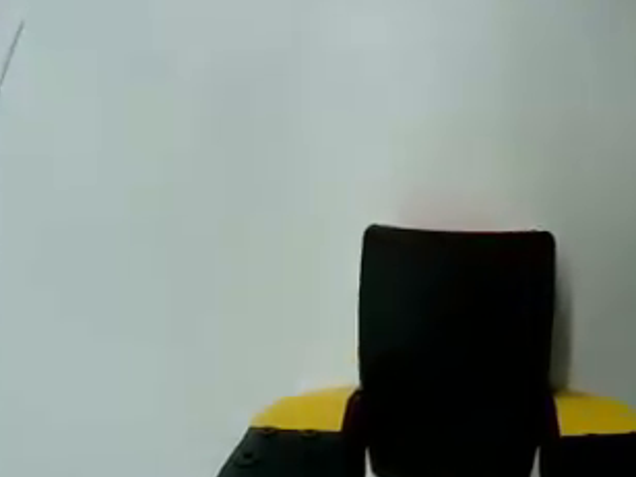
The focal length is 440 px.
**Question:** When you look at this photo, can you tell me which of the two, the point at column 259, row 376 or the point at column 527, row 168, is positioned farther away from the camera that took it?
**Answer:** point at column 259, row 376

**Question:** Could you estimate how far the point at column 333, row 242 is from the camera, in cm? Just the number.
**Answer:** 15.0

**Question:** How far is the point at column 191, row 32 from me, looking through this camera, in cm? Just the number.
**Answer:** 19.1

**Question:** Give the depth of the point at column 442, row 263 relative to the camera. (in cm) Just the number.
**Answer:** 10.4

